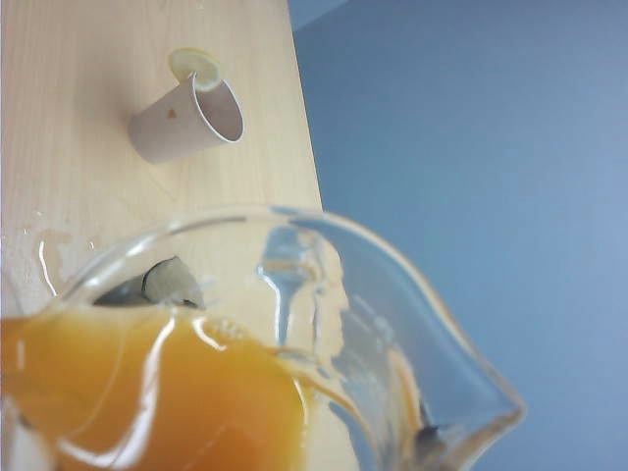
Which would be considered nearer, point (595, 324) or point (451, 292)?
point (595, 324)

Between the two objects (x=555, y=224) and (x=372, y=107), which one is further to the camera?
(x=372, y=107)

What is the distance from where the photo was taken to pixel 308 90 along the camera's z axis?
2096 millimetres

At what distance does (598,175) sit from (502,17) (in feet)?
2.254

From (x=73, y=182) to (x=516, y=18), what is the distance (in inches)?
65.84

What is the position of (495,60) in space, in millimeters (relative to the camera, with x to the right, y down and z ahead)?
(624, -618, 1595)

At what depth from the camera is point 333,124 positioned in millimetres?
1958

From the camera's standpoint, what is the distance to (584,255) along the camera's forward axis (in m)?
1.324

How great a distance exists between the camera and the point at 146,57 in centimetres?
50.4

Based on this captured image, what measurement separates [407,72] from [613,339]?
1187 mm

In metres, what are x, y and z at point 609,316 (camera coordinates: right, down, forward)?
(0.820, 0.233, 1.266)

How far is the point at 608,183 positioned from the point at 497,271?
406mm

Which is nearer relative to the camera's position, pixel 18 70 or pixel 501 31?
pixel 18 70

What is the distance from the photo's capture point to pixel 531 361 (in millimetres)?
1356

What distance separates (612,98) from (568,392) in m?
0.883

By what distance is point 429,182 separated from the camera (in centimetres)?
164.0

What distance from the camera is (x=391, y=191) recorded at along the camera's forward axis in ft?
5.654

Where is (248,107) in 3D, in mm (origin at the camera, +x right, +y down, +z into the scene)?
(-109, -195, 687)

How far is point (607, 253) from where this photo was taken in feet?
4.235

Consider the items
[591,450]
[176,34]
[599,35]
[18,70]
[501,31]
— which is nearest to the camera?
[18,70]

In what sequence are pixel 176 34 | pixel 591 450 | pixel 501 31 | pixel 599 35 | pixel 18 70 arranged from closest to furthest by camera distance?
pixel 18 70 → pixel 176 34 → pixel 591 450 → pixel 599 35 → pixel 501 31

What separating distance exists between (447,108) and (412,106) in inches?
5.80

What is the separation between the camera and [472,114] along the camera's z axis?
1.598 metres
